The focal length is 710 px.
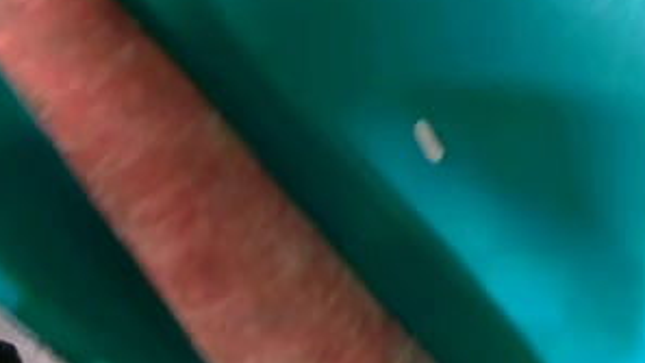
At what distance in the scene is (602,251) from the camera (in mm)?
104

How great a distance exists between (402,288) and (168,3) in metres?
0.054

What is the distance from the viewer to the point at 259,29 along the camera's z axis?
0.306 feet

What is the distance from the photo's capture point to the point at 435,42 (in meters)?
0.093

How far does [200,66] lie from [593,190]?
0.191ft

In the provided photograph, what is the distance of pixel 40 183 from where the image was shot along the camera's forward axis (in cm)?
10.1

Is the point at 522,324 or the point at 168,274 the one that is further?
the point at 522,324

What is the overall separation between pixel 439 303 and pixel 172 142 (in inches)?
1.92

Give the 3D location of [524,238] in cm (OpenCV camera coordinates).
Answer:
(3.0, 0.8, 10.4)

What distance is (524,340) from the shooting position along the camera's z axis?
0.111 m

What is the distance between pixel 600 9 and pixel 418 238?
4.1 centimetres

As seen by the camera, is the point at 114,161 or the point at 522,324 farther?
the point at 522,324

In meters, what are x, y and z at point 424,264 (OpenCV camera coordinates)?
(0.015, 0.012, 0.107)

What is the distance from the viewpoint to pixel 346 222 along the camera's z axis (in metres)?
0.104

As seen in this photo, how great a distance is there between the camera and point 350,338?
0.094m

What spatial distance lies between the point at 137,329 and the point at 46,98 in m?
0.037

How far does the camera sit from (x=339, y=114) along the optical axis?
9.8 cm

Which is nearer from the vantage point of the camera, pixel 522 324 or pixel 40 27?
pixel 40 27

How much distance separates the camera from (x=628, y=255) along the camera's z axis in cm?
10.4

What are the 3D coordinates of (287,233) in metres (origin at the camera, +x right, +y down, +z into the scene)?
(-0.004, 0.007, 0.092)

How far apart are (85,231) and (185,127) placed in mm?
28
